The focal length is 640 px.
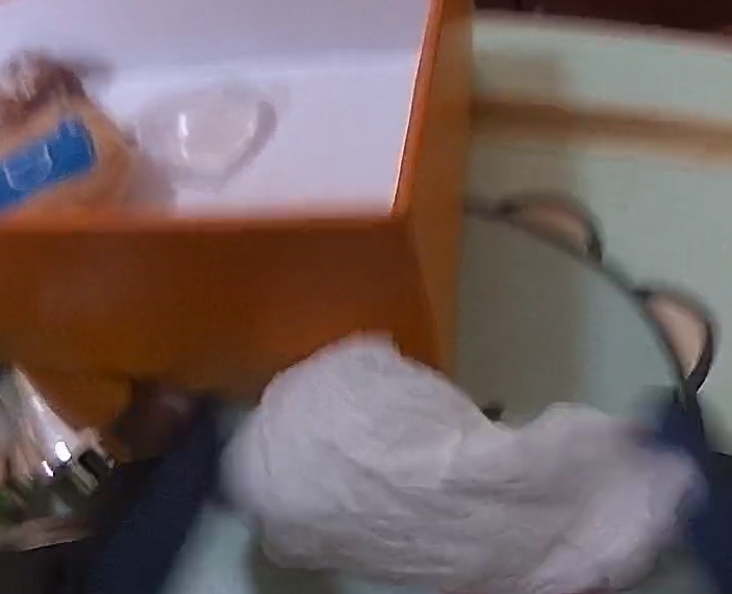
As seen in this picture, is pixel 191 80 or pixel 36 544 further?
pixel 191 80

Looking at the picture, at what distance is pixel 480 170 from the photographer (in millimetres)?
173

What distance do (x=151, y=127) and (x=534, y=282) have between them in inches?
5.37

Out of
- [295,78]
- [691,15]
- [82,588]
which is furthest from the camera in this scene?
[691,15]

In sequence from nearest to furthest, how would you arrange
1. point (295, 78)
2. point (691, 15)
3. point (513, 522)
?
point (513, 522) → point (295, 78) → point (691, 15)

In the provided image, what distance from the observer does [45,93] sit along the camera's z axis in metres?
0.199

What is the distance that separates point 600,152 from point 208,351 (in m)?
0.119

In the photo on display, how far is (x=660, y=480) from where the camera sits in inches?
3.75

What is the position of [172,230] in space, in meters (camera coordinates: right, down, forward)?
(-0.027, -0.009, 0.087)

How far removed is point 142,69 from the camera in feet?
0.715

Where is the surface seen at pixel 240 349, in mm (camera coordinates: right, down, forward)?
(-23, 10, 115)

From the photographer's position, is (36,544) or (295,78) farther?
(295,78)

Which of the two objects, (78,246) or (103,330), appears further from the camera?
(103,330)

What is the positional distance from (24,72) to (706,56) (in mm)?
244

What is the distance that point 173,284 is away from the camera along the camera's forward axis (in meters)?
0.098

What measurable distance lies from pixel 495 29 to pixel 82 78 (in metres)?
0.158

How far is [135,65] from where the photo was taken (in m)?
0.217

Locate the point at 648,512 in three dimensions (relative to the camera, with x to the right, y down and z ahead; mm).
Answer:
(45, 37, 95)

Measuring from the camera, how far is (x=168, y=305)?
104 mm

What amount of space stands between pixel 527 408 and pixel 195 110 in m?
0.143

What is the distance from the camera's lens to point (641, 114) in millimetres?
174

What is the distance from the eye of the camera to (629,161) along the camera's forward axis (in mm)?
165

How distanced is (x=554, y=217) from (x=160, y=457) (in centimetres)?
11.3
